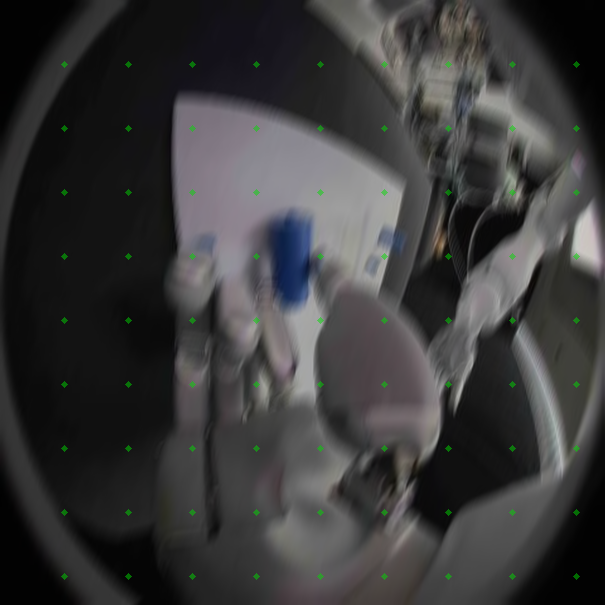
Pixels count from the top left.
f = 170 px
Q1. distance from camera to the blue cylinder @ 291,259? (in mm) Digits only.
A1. 121

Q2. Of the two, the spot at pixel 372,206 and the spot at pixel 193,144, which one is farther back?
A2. spot at pixel 372,206

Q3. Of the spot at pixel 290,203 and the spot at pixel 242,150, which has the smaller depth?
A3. spot at pixel 242,150

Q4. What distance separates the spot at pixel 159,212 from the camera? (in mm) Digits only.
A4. 76

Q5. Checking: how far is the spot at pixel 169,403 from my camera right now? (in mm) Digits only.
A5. 125

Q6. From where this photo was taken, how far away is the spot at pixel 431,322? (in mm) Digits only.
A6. 1499

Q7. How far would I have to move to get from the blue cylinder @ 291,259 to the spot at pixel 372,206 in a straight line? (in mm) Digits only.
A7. 169

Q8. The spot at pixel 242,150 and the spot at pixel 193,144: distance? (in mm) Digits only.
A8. 32

